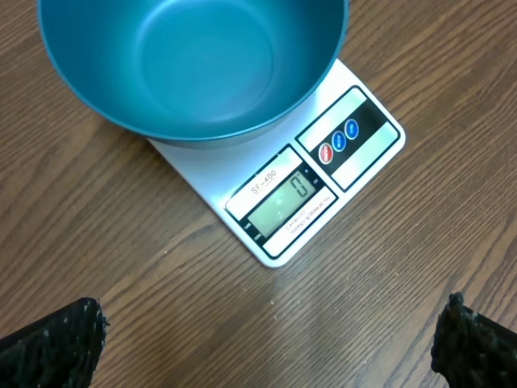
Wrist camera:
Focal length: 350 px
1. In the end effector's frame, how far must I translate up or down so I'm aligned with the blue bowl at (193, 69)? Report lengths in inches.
up: 1.7 inches
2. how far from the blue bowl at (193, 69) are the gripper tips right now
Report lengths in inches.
8.2 inches
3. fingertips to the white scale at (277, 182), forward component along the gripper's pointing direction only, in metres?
0.164 metres
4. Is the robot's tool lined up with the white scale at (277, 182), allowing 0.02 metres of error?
no
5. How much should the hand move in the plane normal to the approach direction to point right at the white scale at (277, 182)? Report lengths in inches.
right: 0.1 inches / down: 1.3 inches
